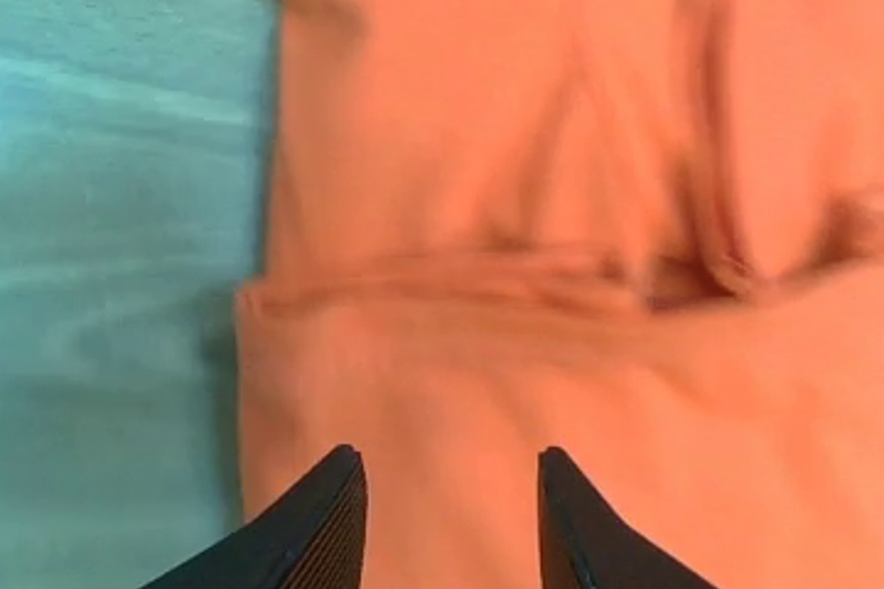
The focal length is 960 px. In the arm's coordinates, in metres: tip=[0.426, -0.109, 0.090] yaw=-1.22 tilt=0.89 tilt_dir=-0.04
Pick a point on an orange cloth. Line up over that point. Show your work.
Orange cloth: at (644, 109)
Where the gripper would land: (332, 401)
Error right in the picture ≈ 0.078 m
Error up in the picture ≈ 0.066 m
Picture right, in the arm's axes = (cos(yaw), sin(yaw)) = (cos(-1.22), sin(-1.22)) = (0.344, -0.939)
Picture up, in the arm's axes = (-sin(yaw), cos(yaw)) = (0.939, 0.344)
Move = error right * picture right + error up * picture up = 0.078 * (0.344, -0.939) + 0.066 * (0.939, 0.344) = (0.089, -0.051) m
Goal = tip + move = (0.426, -0.109) + (0.089, -0.051) = (0.515, -0.160) m
Length of the move = sqrt(0.089^2 + (-0.051)^2) = 0.103 m
Lined up already (within 0.02 m)? 0.103 >= 0.02, so no
